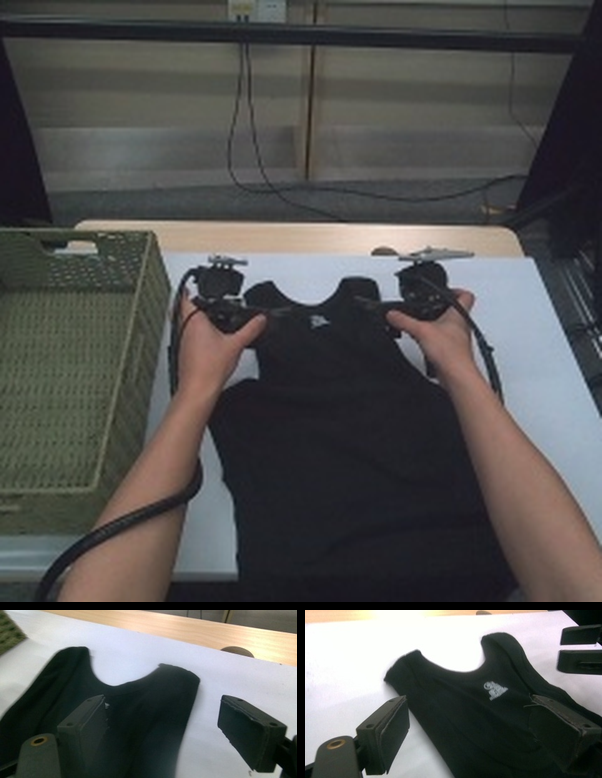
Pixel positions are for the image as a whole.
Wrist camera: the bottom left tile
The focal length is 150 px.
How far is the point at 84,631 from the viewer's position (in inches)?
10.87

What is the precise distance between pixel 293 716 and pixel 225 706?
0.116 m

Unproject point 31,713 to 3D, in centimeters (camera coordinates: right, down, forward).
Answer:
(-13.8, 2.3, 17.9)

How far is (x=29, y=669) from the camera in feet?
0.763

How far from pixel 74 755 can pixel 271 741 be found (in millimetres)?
79

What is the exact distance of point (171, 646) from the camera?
0.734ft

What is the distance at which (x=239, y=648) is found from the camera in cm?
23.3

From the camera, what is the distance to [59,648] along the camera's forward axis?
0.254 m

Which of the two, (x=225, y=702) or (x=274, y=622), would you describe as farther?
(x=274, y=622)

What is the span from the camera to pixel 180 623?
29.0 centimetres

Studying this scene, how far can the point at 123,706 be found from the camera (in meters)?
0.172

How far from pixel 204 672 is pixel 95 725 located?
150 mm

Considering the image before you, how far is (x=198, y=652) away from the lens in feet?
0.687

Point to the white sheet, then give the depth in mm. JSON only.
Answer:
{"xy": [216, 676], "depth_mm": 182}

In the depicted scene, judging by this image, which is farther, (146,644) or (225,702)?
(146,644)

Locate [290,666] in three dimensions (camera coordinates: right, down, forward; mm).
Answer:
(168, -32, 178)

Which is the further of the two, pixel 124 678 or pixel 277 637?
pixel 277 637

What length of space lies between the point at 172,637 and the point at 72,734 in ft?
0.812
